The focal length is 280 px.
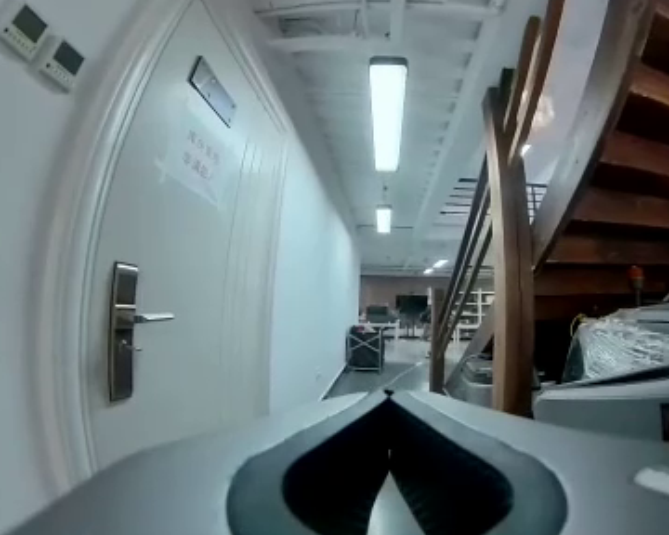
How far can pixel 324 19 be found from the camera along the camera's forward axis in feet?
3.935

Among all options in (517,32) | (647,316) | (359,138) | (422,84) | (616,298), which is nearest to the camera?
(647,316)

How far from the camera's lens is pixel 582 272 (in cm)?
111.9

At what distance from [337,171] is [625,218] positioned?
2.600 meters

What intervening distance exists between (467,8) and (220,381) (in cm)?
181.8

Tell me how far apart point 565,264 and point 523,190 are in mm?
421

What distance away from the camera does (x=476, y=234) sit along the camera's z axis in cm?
171.9

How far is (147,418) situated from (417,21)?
197.5cm

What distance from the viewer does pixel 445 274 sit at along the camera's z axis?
4.263 m

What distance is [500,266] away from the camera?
3.742ft

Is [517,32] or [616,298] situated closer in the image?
[517,32]

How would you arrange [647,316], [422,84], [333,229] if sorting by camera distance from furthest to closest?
[333,229], [422,84], [647,316]

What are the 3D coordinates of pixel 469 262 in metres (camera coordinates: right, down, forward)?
(0.979, -0.030, 1.893)

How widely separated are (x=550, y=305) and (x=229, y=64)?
1.889m

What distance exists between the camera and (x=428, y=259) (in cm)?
409.4

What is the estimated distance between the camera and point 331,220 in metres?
2.840

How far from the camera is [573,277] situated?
1122 mm

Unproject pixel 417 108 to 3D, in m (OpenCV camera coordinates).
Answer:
(0.573, -1.175, 1.821)

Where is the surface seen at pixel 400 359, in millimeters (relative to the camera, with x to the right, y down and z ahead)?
(1004, 1462, 4223)

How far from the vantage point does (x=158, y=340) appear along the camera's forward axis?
0.748 meters

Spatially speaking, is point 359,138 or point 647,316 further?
point 359,138

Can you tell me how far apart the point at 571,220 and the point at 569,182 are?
6.20 inches

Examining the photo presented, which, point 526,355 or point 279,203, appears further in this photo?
point 279,203
